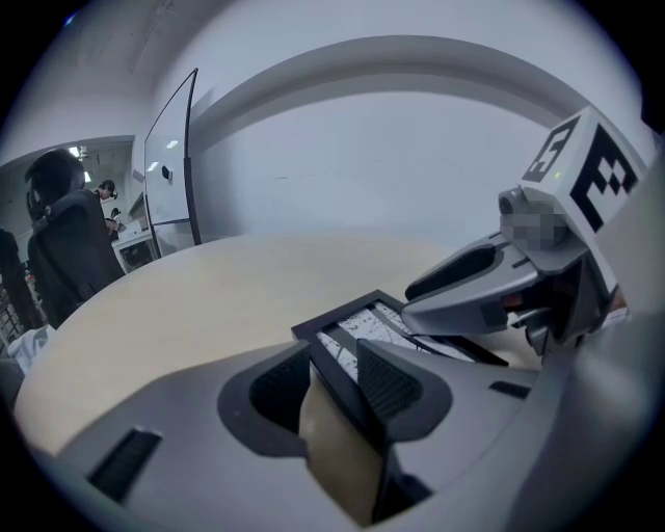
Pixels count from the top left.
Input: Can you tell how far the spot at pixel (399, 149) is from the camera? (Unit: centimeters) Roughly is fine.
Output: 48 cm
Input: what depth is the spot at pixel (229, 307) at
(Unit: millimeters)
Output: 200 mm
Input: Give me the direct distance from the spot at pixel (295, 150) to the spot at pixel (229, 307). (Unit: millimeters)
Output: 736 mm
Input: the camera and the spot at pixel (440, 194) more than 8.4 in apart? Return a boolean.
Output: True
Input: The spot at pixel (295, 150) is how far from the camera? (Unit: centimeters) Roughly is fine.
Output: 63 cm
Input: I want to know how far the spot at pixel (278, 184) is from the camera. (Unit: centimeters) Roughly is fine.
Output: 73 cm
